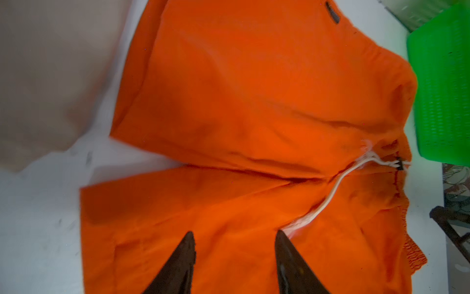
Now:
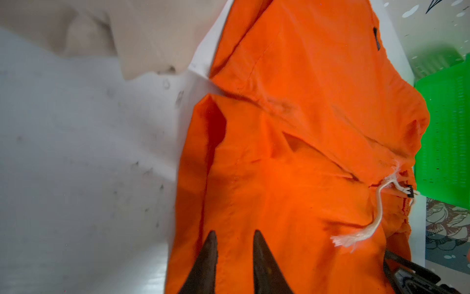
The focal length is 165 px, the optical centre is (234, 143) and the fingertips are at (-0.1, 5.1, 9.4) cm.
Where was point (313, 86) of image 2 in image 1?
[234, 101]
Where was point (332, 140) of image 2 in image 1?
[270, 145]
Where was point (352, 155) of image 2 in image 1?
[305, 150]
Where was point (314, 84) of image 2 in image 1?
[234, 99]
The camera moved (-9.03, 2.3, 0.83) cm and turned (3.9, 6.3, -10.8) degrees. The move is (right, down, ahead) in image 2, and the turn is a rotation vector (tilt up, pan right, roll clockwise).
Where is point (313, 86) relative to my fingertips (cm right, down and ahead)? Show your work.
In image 1: (234, 101)
Lens distortion: small
Corrected for the turn = (234, 101) rotated by (-3.9, -6.3, 10.8) degrees = (223, 112)
Shift in x = 223 - 313 = -90 px
Pixels from centre = 223 - 234 = -11 px
Depth = (focal length × move right - pixels from centre × move ahead) / shift = (165 × (-9.03) - (-11) × 0.83) / (-90) = (-1489.95 - (-9.13)) / (-90) = -1480.82 / (-90) = 16.5 cm
Right of the camera ≈ 7.9 cm
Down from the camera ≈ -5.3 cm
From the fingertips = (right, down, depth) - fingertips = (7.9, -5.3, 16.5) - (-0.1, 5.1, 9.4) = (8.0, -10.4, 7.1) cm
Between the fingers? no
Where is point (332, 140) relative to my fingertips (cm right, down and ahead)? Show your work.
In image 1: (270, 145)
Lens distortion: small
Corrected for the turn = (270, 145) rotated by (-3.9, -6.3, 10.8) degrees = (250, 161)
Shift in x = 250 - 332 = -82 px
Pixels from centre = 250 - 234 = 16 px
Depth = (focal length × move right - pixels from centre × move ahead) / shift = (165 × (-9.03) - 16 × 0.83) / (-82) = (-1489.95 - 13.28) / (-82) = -1503.23 / (-82) = 18.3 cm
Right of the camera = (x - centre x) × depth / focal length = (332 - 234) × 18.3 / 165 = 10.9 cm
Down from the camera = (y - centre y) × depth / focal length = (140 - 143) × 18.3 / 165 = -0.3 cm
From the fingertips = (right, down, depth) - fingertips = (10.9, -0.3, 18.3) - (-0.1, 5.1, 9.4) = (11.0, -5.4, 8.9) cm
Between the fingers? no
